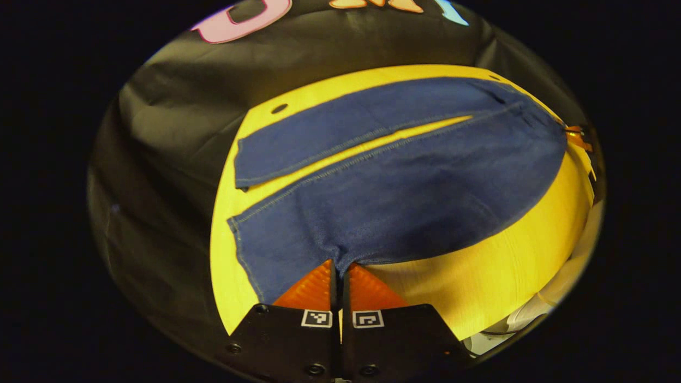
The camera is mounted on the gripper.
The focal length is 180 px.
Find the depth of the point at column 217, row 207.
10.4 inches
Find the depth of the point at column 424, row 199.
6.2 inches
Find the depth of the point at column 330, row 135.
10.2 inches
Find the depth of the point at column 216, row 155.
20.6 inches
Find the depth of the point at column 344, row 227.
6.6 inches
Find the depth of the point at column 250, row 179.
10.2 inches
